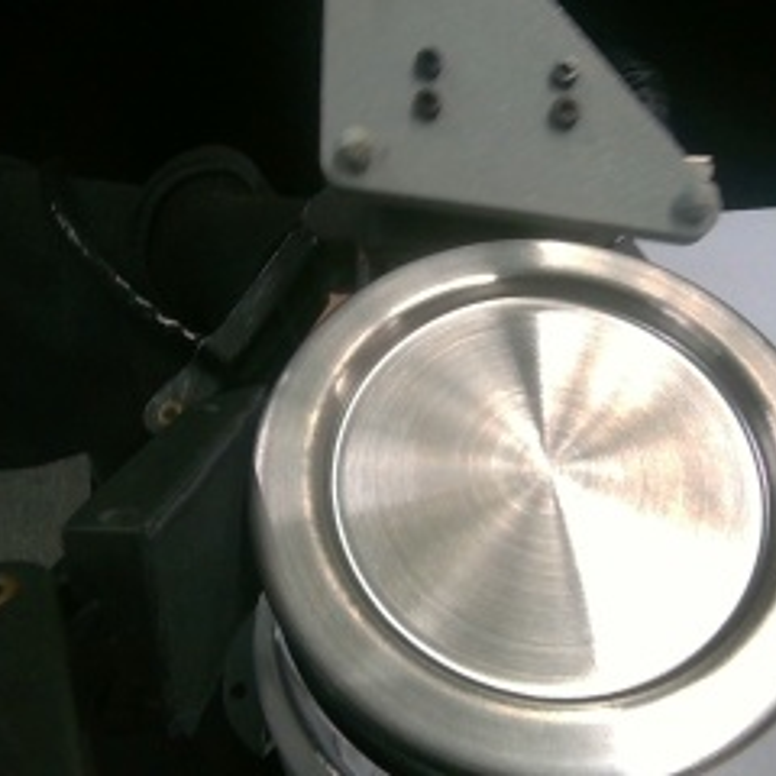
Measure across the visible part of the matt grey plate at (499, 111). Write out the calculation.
Real size: about 5.2 cm
Edge pixels: (320, 80), (663, 128)
Size in the image = sqrt((663 - 320)^2 + (128 - 80)^2) = 346 px
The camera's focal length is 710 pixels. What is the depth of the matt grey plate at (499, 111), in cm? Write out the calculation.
Depth = focal length * real size / size in the image = 710 * 5.2 / 346 = 10.7 cm
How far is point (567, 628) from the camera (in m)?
0.074
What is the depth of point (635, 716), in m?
0.067
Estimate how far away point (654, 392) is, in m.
0.087
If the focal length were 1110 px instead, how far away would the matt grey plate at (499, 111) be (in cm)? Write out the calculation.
Depth = focal length * real size / size in the image = 1110 * 5.2 / 346 = 16.7 cm
